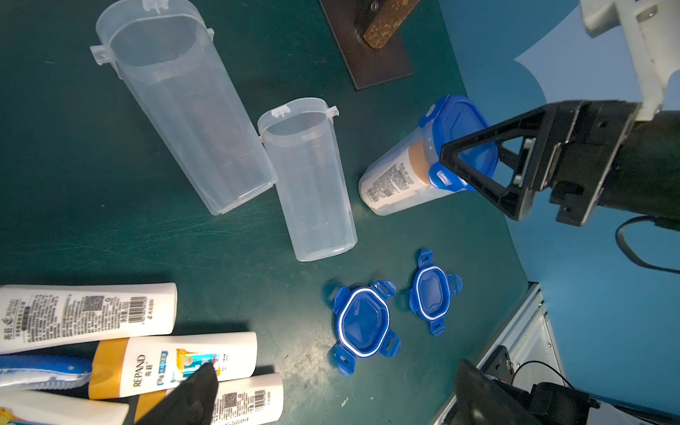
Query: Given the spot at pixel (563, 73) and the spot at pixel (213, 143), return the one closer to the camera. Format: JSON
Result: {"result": "spot at pixel (213, 143)"}
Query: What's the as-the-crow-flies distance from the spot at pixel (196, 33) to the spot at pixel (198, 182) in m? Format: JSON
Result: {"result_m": 0.106}
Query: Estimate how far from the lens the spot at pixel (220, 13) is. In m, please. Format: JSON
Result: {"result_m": 0.261}
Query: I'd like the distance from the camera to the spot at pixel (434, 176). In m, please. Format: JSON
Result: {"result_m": 0.226}
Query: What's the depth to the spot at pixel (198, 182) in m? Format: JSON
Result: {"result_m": 0.194}
